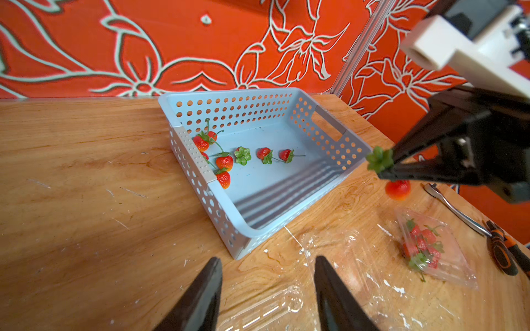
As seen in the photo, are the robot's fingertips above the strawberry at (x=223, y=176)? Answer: no
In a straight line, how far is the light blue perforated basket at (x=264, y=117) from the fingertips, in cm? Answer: 32.4
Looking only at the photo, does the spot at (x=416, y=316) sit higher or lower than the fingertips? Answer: lower
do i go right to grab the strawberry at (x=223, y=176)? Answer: no
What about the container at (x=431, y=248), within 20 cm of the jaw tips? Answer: no
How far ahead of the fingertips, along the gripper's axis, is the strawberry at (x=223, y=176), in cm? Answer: 16.4
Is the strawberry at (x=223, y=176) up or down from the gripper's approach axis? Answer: down
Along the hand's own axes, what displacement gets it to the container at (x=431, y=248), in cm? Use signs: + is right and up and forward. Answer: (25.1, -15.5, 13.4)
